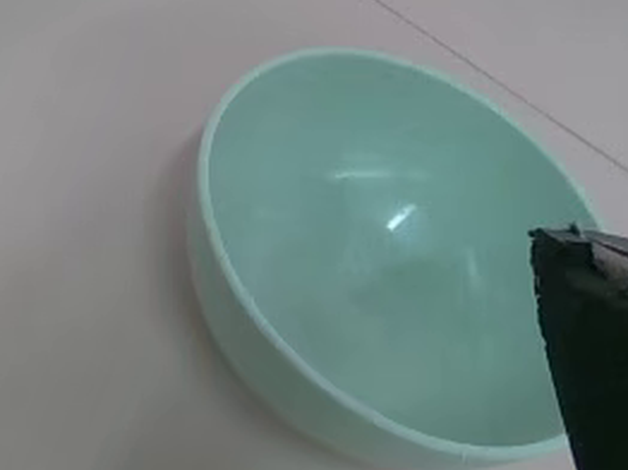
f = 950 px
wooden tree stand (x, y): wooden tree stand not found
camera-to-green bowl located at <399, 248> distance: 32.4 cm
